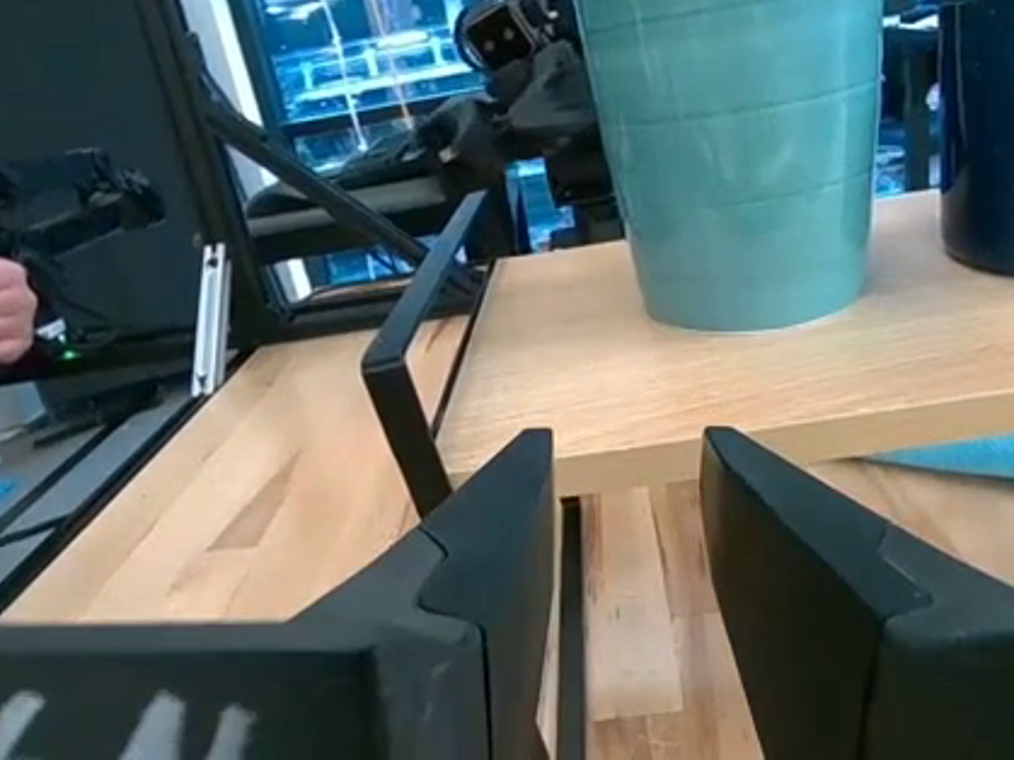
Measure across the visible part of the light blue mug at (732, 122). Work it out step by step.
Physical size ≈ 8.1 cm
Endpoints: (605, 145), (876, 97)
Apparent size = sqrt((876 - 605)^2 + (145 - 97)^2) = 275 px
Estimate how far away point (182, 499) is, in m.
0.51
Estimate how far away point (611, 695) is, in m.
0.31
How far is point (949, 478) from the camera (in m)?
0.40
